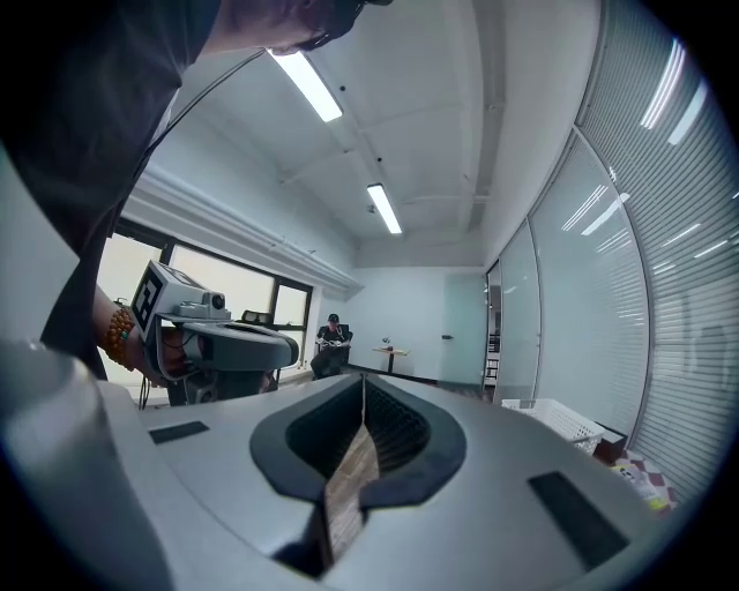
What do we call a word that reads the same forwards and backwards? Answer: A word that reads the same both ways is called a palindrome.
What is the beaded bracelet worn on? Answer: A person's wrist
The point at (412, 296) — depth? Answer: 3.82 m
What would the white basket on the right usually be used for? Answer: Holding or carrying items
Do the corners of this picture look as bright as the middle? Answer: No, the corners are black because of the round fisheye view.
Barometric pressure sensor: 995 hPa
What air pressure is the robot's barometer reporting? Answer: The barometer is reporting 995 hPa.
